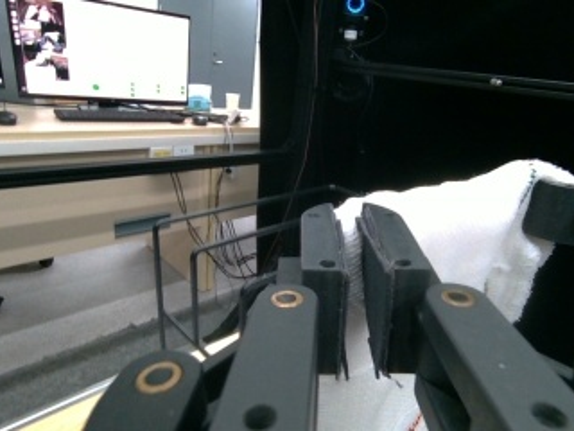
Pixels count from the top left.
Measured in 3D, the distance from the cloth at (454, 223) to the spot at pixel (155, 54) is 1.72 m.
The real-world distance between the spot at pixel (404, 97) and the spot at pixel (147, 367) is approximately 1.32 m.
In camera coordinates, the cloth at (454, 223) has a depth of 0.13 m.
